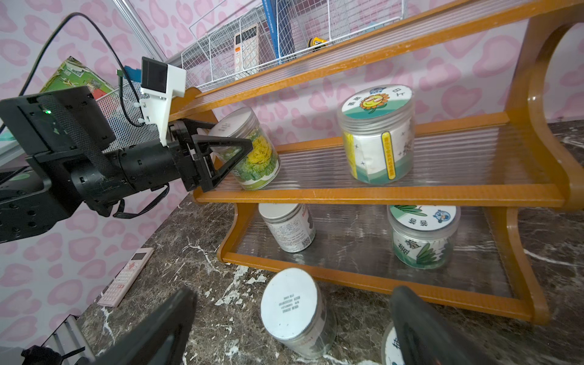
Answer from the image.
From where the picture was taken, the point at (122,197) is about 26.2 centimeters away.
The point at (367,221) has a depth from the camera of 42.4 centimeters.
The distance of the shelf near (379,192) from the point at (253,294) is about 31.8 centimeters.
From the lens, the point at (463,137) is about 27.4 centimeters away.
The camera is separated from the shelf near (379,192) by 25.5 centimeters.
